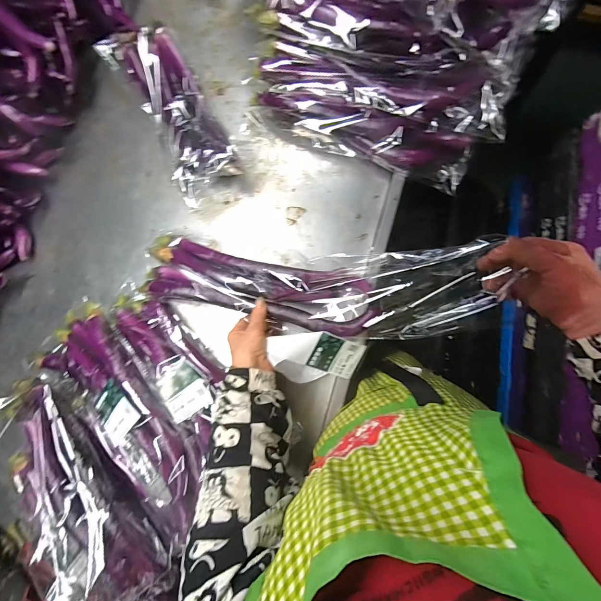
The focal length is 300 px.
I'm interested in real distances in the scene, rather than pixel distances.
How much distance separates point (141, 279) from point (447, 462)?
1.789ft

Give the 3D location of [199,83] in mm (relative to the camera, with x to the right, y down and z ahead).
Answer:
(-190, -409, 556)

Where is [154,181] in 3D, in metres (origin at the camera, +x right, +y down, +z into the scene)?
(-0.275, -0.224, 0.556)

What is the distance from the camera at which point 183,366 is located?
47.5 cm

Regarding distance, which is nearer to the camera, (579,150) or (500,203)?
(579,150)

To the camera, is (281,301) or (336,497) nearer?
(336,497)

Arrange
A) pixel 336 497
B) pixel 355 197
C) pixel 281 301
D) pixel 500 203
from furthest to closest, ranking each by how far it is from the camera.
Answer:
pixel 500 203
pixel 355 197
pixel 281 301
pixel 336 497

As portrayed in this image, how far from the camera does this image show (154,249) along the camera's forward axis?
493mm

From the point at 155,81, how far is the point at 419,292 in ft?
1.874

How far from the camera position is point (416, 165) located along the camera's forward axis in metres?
0.492

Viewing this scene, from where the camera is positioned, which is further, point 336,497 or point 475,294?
point 475,294

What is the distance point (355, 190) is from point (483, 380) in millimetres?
656

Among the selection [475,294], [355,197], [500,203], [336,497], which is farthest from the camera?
[500,203]

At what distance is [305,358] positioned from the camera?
1.441ft

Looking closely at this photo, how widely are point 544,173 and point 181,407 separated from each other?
82.2cm

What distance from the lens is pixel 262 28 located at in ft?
1.535

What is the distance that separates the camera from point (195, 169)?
490 mm

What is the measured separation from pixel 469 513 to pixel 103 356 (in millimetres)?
493

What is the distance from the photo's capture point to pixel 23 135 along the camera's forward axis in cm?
52.5

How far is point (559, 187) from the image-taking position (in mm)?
577

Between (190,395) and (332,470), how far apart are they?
27.7 cm

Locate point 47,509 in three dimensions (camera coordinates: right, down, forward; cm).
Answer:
(-32.7, 27.0, 38.2)

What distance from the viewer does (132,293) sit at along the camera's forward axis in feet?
1.758
